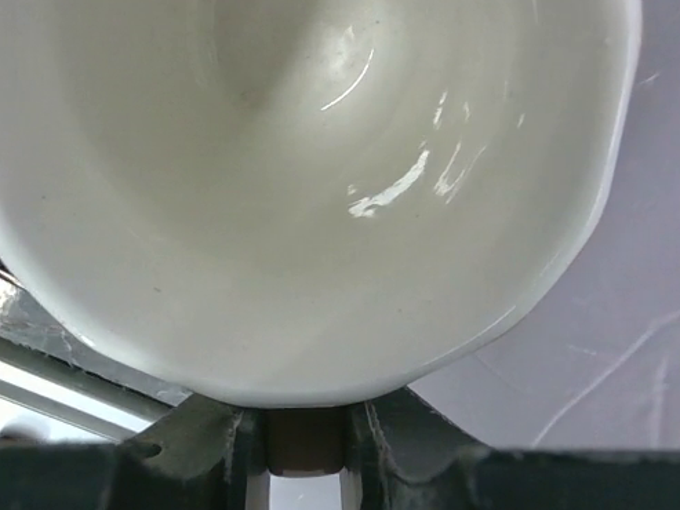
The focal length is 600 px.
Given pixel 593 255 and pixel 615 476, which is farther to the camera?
pixel 593 255

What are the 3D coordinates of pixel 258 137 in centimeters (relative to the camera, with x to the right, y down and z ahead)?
(-1.6, -2.3, 11.6)

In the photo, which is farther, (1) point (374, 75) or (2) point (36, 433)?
(2) point (36, 433)

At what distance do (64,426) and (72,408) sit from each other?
0.01 m

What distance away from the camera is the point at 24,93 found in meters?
0.07

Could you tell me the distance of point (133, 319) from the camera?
83mm

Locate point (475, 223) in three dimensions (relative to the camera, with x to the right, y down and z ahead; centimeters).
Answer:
(2.2, -0.5, 9.7)

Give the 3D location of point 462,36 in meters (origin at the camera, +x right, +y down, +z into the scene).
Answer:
(0.020, -0.036, 0.101)

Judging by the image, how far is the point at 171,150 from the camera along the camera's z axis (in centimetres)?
10.2

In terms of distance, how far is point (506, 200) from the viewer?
0.306ft

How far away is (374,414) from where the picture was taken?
0.09m

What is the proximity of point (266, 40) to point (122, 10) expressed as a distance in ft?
0.10

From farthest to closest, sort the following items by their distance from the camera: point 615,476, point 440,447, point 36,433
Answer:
point 36,433
point 440,447
point 615,476

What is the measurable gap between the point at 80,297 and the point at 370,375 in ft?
0.14

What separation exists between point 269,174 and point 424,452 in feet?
0.20

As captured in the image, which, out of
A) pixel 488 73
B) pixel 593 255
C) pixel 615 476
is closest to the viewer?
pixel 615 476

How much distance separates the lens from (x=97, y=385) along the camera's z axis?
0.979 ft

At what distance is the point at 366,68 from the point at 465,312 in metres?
0.05

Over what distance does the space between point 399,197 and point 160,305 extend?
0.05 metres

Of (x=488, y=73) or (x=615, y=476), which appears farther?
(x=488, y=73)

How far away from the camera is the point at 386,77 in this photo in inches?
4.47

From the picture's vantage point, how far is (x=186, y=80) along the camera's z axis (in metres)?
0.11

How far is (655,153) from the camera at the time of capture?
241 millimetres
